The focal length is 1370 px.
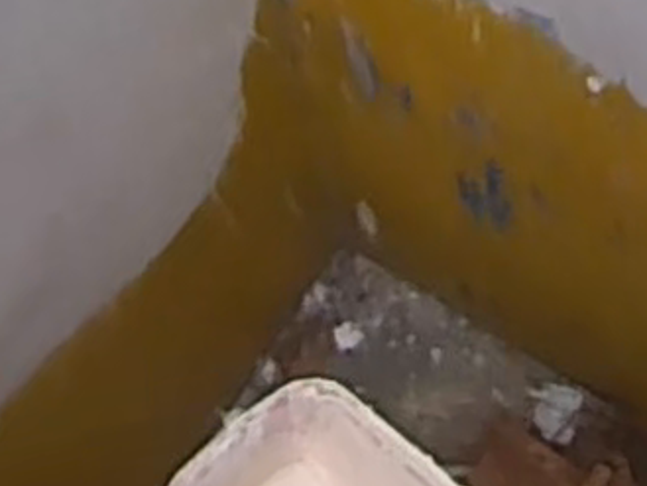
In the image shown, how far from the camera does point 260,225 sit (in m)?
1.473

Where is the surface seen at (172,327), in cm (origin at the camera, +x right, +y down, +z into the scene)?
(-15.5, 8.8, 142.4)

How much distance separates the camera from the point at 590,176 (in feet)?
3.778

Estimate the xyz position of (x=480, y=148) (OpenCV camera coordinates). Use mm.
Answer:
(142, -85, 1230)

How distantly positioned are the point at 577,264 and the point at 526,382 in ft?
1.064

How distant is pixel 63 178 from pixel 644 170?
452mm

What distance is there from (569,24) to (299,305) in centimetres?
82.8

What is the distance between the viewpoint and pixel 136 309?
1.355 meters

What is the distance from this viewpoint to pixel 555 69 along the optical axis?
1012 millimetres

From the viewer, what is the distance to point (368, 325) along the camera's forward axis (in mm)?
1679

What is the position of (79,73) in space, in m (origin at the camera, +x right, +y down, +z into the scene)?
(-0.174, -0.121, 0.997)

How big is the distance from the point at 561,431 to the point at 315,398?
3.304 ft

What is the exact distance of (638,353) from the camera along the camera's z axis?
1457 mm

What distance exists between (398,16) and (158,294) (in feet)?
1.404

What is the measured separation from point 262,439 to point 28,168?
41.9 cm

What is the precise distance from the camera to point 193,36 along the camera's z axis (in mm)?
1111

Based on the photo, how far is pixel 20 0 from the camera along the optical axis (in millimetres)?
887

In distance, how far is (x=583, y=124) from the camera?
1.061 metres
